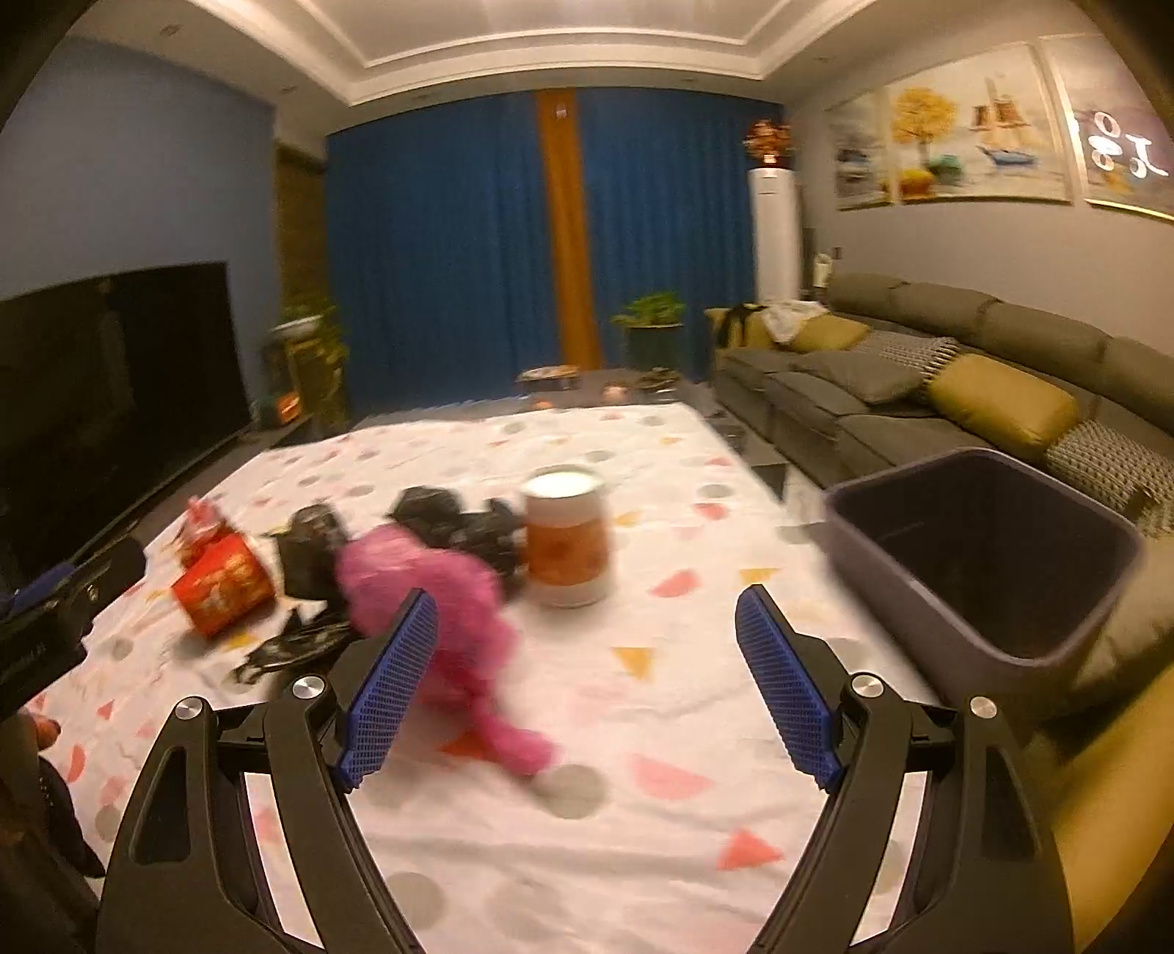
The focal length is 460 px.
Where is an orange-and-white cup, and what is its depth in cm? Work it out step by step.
Location: (569, 544)
Opposite edges: (526, 538), (608, 533)
Apparent span = sqrt((608 - 526)^2 + (538 - 533)^2) = 82 px
True span: about 5.4 cm
Distance from the camera = focal length * true span / apparent span = 460 * 5.4 / 82 = 30.3 cm
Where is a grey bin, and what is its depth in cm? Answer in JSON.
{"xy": [968, 544], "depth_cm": 33.3}
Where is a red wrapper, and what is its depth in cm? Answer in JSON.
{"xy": [226, 581], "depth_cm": 26.7}
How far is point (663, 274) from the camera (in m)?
3.118
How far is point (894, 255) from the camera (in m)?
1.988
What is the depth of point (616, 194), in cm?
286.2
